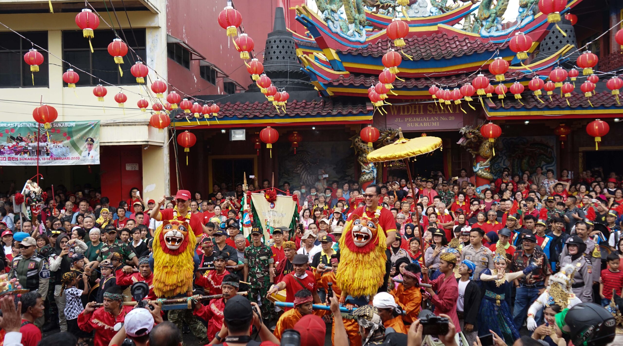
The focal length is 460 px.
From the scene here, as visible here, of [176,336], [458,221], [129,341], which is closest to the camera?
[176,336]

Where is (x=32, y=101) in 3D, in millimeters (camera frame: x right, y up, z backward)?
(-8193, 2094, -13469)

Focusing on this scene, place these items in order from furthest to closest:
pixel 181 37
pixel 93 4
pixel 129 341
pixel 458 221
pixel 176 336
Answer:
pixel 181 37, pixel 93 4, pixel 458 221, pixel 129 341, pixel 176 336

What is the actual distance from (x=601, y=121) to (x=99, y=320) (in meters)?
13.0

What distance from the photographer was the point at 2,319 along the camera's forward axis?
339 centimetres

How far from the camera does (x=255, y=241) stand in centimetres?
695

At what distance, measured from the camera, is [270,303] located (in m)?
6.91

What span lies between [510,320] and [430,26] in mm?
11420

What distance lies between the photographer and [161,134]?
13938mm

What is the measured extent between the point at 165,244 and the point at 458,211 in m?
6.22

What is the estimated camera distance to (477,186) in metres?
13.5

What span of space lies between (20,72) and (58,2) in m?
2.59

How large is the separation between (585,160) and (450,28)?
6.28 meters

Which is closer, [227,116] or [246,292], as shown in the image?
[246,292]

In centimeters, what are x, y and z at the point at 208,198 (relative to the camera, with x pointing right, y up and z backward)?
(-343, -85, -1534)

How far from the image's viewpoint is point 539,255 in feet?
19.9

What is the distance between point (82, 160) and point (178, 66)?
14.4 feet

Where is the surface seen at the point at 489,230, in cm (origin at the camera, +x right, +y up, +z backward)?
(333, -107, -857)

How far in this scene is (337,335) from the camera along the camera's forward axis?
3557mm

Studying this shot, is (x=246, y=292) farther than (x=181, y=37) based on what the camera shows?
No

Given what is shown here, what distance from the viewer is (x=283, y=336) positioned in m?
3.17

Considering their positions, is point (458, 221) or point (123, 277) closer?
point (123, 277)

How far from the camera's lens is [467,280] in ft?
17.7
